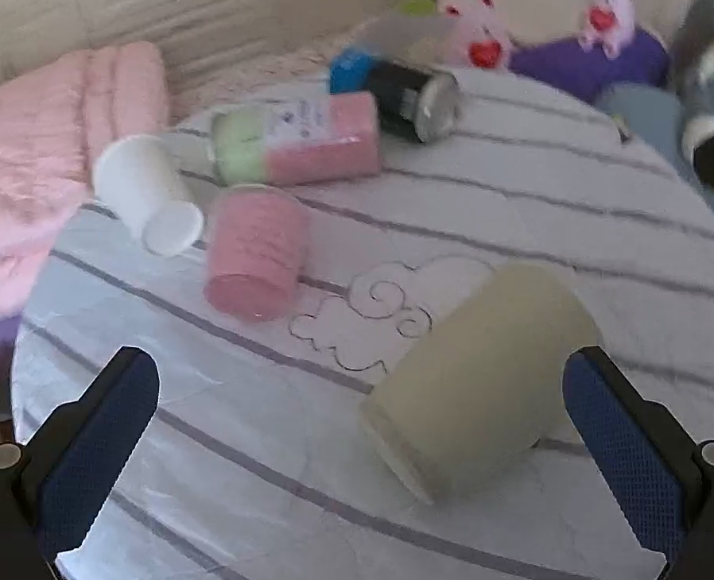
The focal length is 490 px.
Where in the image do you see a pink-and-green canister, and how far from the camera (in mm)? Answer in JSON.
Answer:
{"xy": [300, 148], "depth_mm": 349}

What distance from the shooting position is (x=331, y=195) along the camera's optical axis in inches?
14.84

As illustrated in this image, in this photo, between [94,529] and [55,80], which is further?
[55,80]

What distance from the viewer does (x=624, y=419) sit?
81 millimetres

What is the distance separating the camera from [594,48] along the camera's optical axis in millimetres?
748

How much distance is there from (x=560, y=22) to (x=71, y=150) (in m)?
1.233

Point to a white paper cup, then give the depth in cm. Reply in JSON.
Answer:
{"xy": [145, 196], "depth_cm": 32.5}

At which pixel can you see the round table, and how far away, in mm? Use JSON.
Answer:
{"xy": [527, 196], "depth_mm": 346}

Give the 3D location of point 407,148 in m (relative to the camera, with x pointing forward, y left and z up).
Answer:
(0.403, -0.043, 0.120)

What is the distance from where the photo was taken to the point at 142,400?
100 millimetres

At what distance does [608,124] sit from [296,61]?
1296 millimetres

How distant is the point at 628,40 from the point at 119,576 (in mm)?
1030

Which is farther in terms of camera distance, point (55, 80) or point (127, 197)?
point (55, 80)

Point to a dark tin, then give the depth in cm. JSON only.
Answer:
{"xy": [408, 89], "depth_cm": 36.9}

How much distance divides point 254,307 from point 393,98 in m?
0.209

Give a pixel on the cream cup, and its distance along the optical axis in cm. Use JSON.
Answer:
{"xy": [483, 379], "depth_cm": 19.3}

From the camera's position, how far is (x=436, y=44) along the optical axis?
3.703 ft

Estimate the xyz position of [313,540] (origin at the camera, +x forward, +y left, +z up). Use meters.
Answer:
(0.216, 0.020, -0.123)

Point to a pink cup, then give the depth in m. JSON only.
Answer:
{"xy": [257, 256], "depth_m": 0.279}

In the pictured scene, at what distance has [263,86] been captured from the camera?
139.0 centimetres

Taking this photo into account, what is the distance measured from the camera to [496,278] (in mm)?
225

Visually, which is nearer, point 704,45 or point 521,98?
point 521,98

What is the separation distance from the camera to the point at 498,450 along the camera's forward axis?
195 mm
